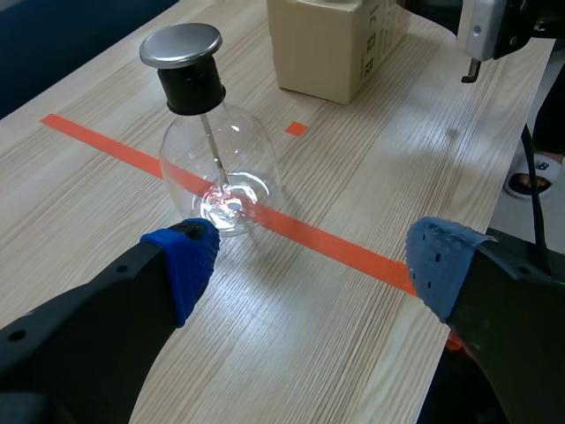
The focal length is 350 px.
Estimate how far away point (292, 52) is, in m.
0.377
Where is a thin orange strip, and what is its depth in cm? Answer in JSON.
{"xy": [391, 271], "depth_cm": 26.4}
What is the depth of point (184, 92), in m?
0.214
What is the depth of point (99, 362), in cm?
7.6
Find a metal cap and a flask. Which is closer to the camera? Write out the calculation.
Metal cap: at (177, 46), depth: about 20.1 cm
Flask: at (216, 154), depth: about 24.8 cm
Compare the depths: 20.1 < 24.8
Closer to the camera: metal cap
